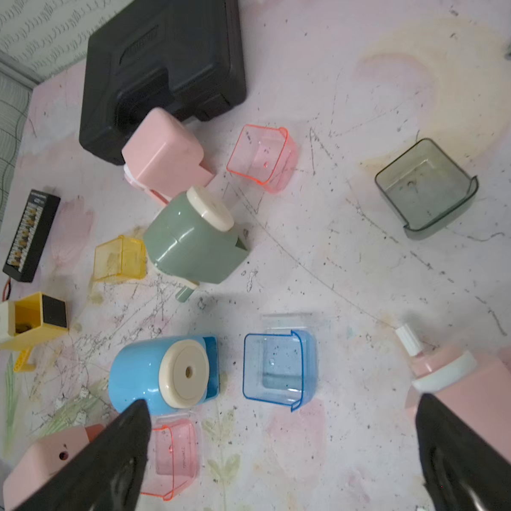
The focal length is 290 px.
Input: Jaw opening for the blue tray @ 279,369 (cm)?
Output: 6.8
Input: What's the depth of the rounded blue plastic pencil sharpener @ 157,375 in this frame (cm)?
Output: 21.7
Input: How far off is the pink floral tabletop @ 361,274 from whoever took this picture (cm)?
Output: 24.7
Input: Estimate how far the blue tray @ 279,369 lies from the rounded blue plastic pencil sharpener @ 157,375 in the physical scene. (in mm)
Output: 104
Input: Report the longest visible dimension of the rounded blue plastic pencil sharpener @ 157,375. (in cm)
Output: 9.7
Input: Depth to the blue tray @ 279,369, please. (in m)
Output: 0.263
